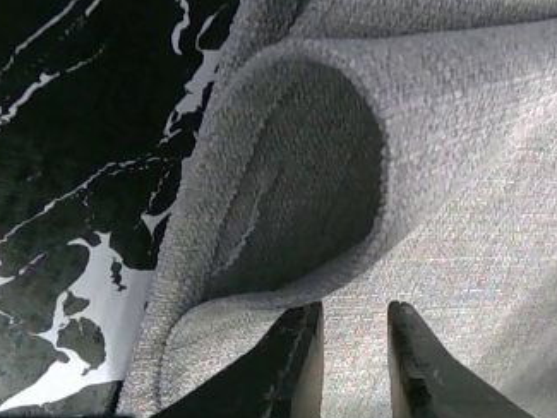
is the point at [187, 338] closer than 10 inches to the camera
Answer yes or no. yes
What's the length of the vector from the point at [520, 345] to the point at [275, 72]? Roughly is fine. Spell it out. six inches
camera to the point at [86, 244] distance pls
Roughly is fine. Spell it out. five inches
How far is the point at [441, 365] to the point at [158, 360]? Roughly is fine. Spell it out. three inches
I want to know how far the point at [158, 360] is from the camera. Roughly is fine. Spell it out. six inches
